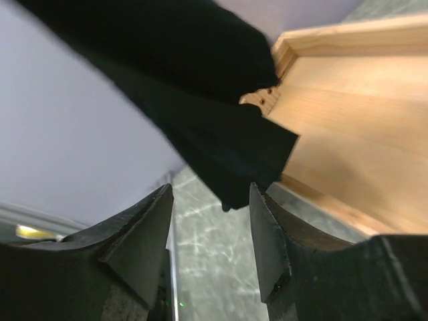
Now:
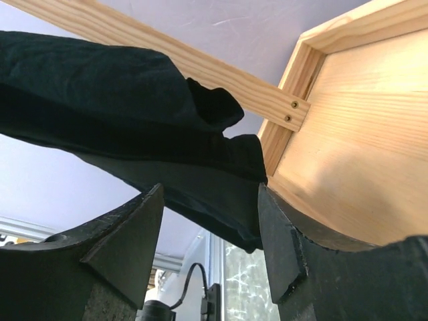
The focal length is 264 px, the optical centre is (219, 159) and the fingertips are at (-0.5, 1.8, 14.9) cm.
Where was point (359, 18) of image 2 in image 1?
[345, 33]
